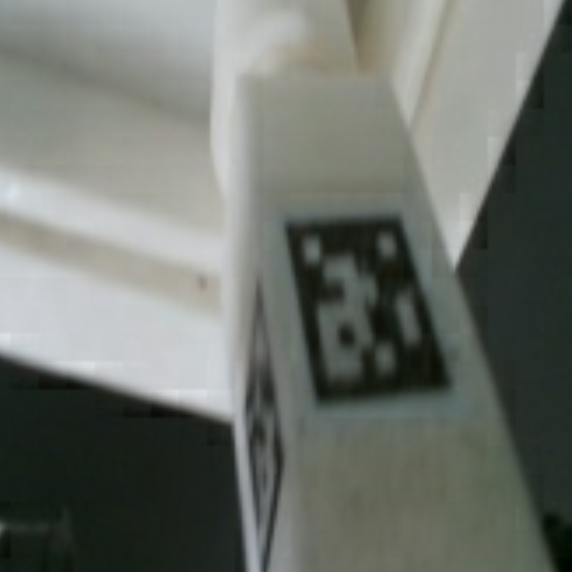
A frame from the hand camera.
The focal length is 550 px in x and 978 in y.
Looking through the camera, pixel [310, 26] is about 0.109 meters away.
From the viewpoint of this photo, pixel [131, 243] is 0.124 meters away.
Pixel [486, 271] and pixel [377, 493] differ in depth, and the closer of them is pixel [377, 493].
Pixel [324, 433] is at a depth of 0.071 meters.
With pixel [254, 415] set to zero depth, pixel [26, 503] sits at 0.125 meters.
The estimated distance from pixel [310, 26] to pixel [324, 433] is 0.055 meters.
